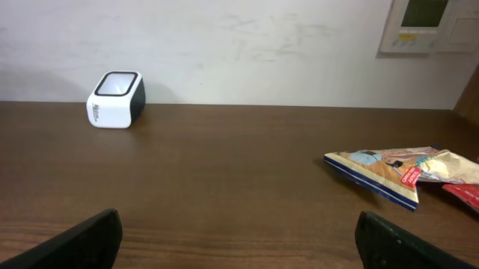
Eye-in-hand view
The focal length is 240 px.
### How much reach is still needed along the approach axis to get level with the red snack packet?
~187 millimetres.

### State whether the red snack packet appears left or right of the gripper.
Right.

